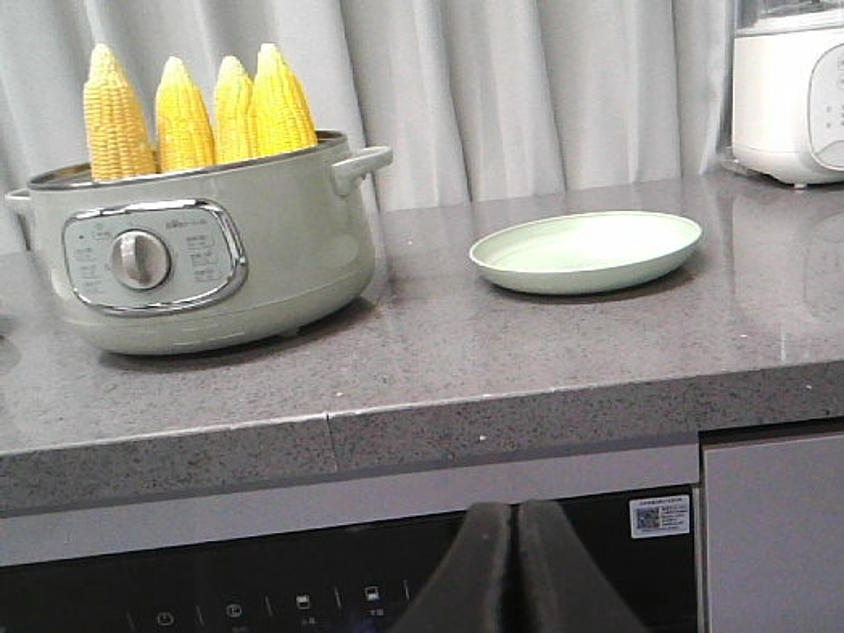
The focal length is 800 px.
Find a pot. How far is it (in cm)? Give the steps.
Pixel: (227, 253)
Edge pixels: (197, 169), (221, 345)
Apparent size = sqrt((221 - 197)^2 + (345 - 169)^2) = 178 px
Real size: about 12.3 cm
Distance from the camera = focal length * real size / apparent size = 800 * 12.3 / 178 = 55.3 cm
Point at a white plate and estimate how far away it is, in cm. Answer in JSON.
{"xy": [596, 250], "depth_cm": 73.3}
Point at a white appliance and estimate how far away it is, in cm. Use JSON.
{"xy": [839, 79], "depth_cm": 82.6}
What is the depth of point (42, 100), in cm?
102.1
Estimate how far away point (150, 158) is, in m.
0.669
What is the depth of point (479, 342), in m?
0.569
